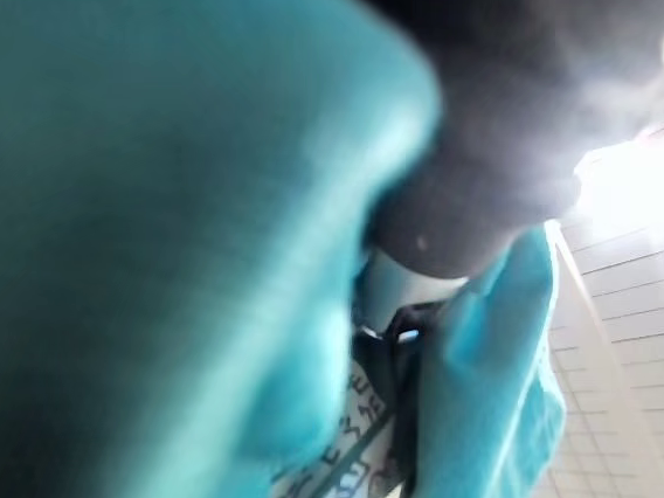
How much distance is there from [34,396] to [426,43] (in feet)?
0.222

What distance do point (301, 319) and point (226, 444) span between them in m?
0.020

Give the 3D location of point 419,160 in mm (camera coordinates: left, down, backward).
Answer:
(-14, -15, -58)

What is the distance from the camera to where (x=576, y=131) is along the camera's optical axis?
58 mm

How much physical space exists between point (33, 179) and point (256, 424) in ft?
0.140

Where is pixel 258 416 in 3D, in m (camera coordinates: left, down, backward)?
(0.011, 0.025, -0.052)

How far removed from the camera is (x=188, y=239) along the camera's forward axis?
4.5cm

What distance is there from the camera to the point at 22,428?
0.040 metres

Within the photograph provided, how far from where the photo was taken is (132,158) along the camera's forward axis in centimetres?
4.3

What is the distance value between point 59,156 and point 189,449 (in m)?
0.039

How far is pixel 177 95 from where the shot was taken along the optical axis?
0.044m

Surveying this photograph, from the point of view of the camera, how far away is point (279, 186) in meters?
0.047

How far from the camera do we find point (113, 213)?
0.140 ft

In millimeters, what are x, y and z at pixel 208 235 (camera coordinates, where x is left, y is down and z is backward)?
(16, -2, -45)

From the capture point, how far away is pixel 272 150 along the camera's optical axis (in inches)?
1.83

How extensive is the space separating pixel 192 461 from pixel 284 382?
15 millimetres

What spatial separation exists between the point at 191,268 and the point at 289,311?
0.048 feet

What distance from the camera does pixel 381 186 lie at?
0.056m
